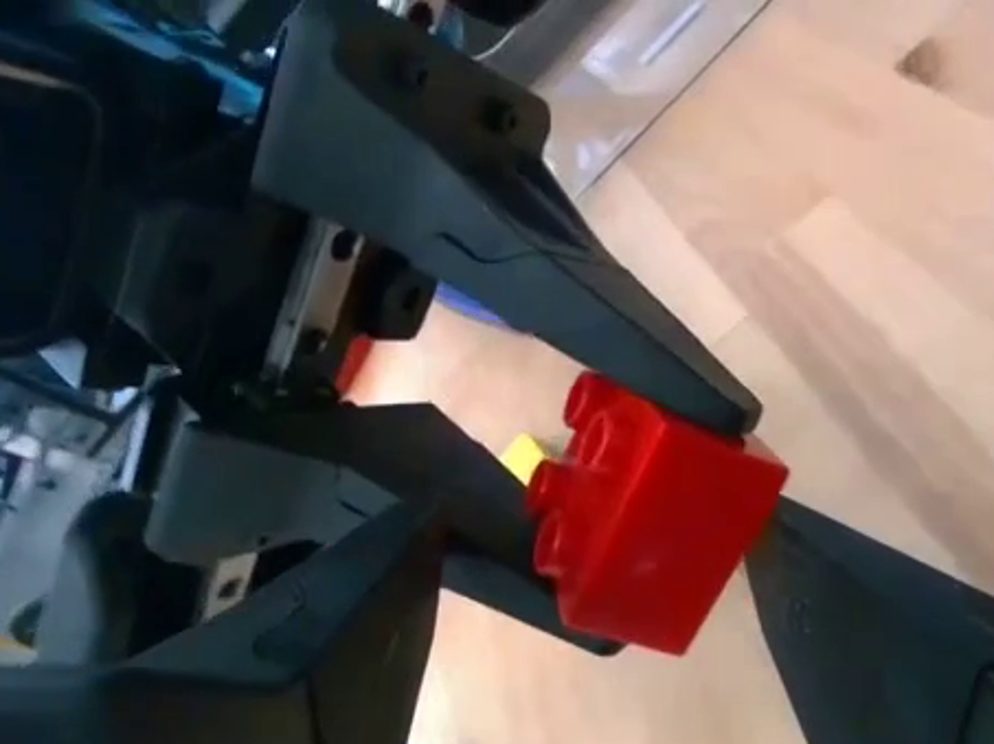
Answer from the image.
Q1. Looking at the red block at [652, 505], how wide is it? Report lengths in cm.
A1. 3 cm or so.

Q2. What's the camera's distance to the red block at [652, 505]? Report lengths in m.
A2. Roughly 0.09 m.

